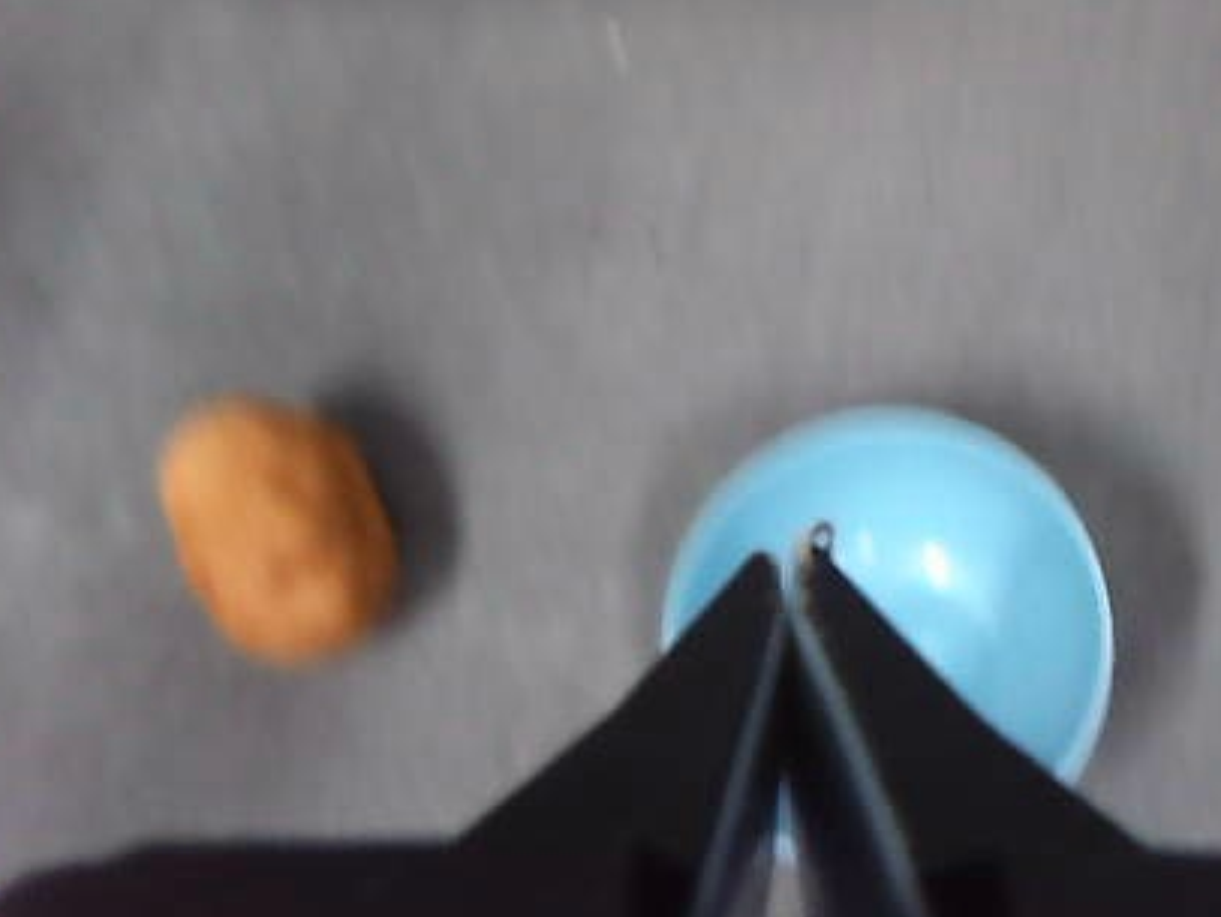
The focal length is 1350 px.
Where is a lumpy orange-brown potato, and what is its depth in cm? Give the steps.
Pixel: (284, 536)
Edges: (224, 398), (331, 653)
Size in pixels = sqrt((331 - 224)^2 + (653 - 398)^2) = 277 px
True size ≈ 9.1 cm
Depth = focal length * true size / size in pixels = 1350 * 9.1 / 277 = 44.4 cm
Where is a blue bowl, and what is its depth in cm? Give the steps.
Pixel: (960, 536)
Edges: (712, 497), (1110, 633)
Size in pixels = sqrt((1110 - 712)^2 + (633 - 497)^2) = 421 px
True size ≈ 11.5 cm
Depth = focal length * true size / size in pixels = 1350 * 11.5 / 421 = 36.9 cm
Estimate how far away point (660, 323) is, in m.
0.472
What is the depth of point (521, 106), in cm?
52.4
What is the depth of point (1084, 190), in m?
0.445
